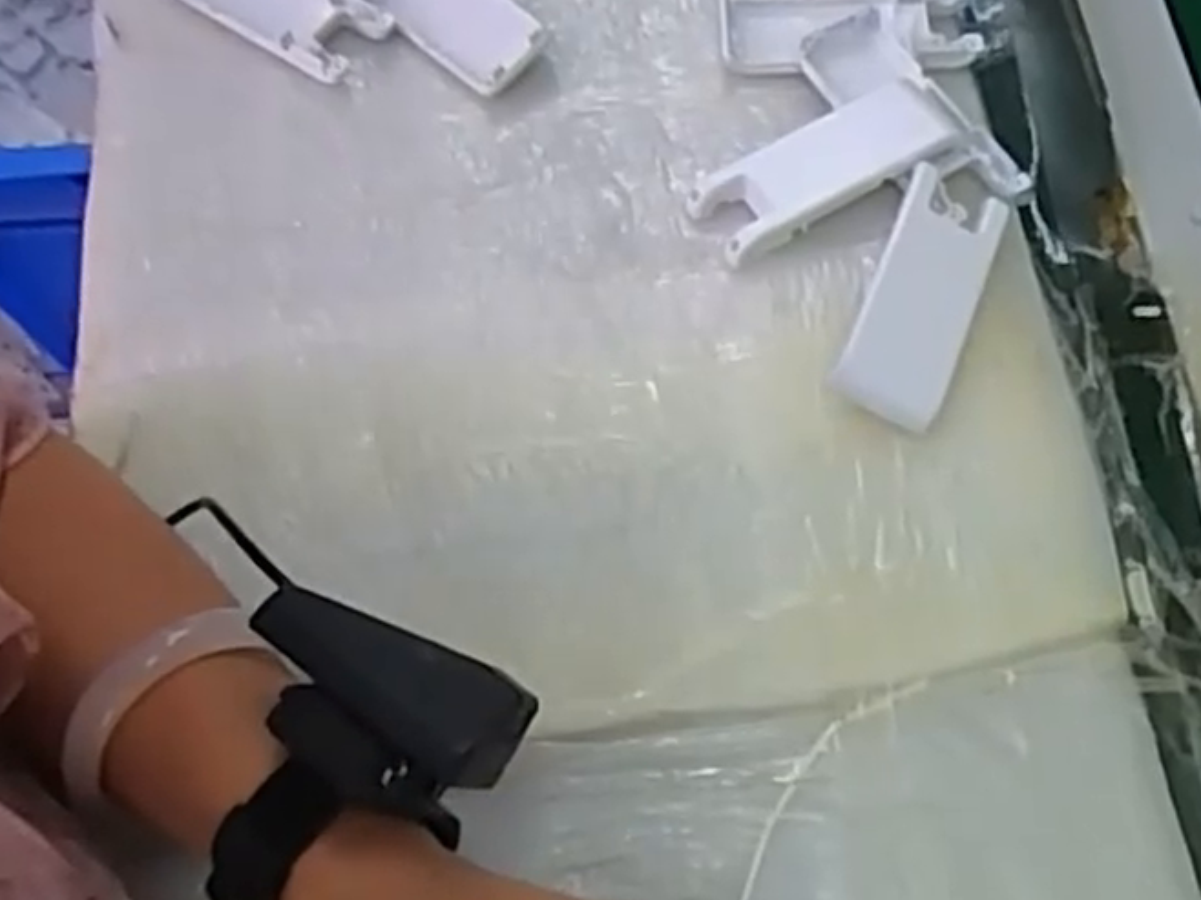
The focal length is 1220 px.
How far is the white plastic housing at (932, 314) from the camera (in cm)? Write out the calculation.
Edges: (987, 198), (896, 426)
Actual span ≈ 8.9 cm
Span in the image = √((987 - 896)² + (426 - 198)²) = 245 px
Depth = focal length × actual span / span in the image = 1220 × 8.9 / 245 = 44.3 cm
